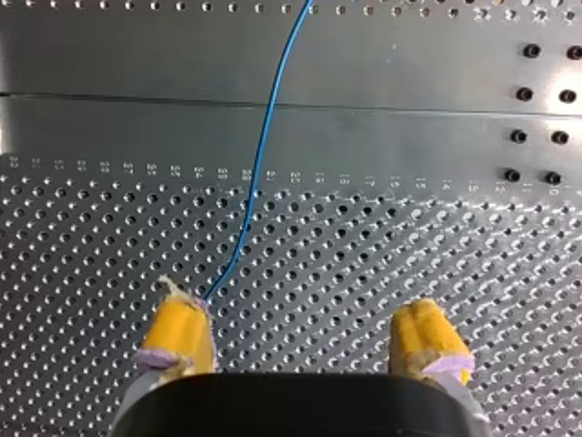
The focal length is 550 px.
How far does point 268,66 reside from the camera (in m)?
0.420

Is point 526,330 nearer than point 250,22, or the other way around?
point 250,22

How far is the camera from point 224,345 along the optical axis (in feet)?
1.606

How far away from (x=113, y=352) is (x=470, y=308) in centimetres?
32.1

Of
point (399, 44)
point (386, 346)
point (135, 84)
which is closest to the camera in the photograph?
point (399, 44)

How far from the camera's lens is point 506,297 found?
44.8 cm

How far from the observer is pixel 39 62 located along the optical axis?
44.1 cm

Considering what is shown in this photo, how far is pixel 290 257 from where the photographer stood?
0.460 m

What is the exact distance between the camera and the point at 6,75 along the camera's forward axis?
17.61 inches

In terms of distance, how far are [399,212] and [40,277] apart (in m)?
0.321

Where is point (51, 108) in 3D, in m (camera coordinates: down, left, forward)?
(-0.089, 0.194, 0.450)

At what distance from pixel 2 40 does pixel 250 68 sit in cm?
19.9

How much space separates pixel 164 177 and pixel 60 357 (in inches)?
8.16

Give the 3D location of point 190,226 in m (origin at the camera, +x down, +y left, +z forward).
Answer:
(0.007, 0.085, 0.463)

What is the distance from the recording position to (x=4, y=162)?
0.468 meters

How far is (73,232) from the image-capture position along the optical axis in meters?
0.477

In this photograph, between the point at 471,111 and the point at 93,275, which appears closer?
the point at 471,111

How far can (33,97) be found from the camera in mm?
452

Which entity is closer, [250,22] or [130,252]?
[250,22]

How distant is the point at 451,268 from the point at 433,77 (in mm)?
152

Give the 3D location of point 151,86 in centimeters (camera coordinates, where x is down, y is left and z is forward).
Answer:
(-10.4, 10.9, 43.5)

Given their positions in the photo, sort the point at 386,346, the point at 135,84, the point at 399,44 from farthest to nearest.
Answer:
the point at 386,346 → the point at 135,84 → the point at 399,44

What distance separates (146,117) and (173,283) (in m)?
0.142
